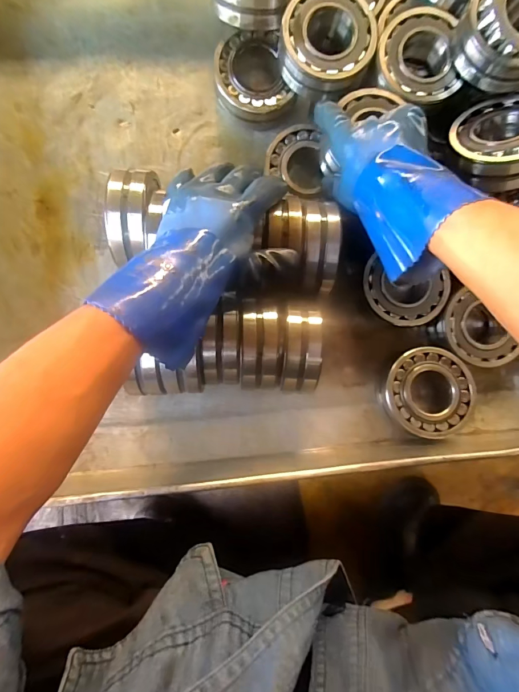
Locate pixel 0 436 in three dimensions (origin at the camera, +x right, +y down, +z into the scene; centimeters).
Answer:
(-15.5, 5.4, 21.8)

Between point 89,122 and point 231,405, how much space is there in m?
0.44

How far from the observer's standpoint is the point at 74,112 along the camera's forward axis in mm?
499

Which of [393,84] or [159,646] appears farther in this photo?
[393,84]

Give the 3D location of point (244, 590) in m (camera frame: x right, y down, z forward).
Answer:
(-0.010, 0.163, 0.242)

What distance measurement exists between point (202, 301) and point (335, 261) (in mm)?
165

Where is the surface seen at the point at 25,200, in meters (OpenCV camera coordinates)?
(-0.318, -0.197, 0.493)

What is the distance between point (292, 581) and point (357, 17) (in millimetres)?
601

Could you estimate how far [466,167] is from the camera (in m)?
0.44

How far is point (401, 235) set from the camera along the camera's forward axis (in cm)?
33.9

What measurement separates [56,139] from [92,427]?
0.44 metres

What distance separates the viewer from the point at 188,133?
51.0 cm

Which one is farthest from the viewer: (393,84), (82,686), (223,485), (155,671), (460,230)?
(393,84)

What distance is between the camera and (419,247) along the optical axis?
1.072ft

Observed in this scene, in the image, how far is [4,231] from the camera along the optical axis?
19.13 inches

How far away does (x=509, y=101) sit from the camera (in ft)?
1.47

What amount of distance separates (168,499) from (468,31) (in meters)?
0.75

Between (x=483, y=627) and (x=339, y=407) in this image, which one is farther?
(x=339, y=407)

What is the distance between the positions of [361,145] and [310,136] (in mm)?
148

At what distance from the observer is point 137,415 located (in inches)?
19.34

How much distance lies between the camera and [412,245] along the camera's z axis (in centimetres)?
33.3

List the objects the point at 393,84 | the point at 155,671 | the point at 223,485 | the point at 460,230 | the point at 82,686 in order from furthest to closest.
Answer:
the point at 393,84, the point at 223,485, the point at 460,230, the point at 82,686, the point at 155,671
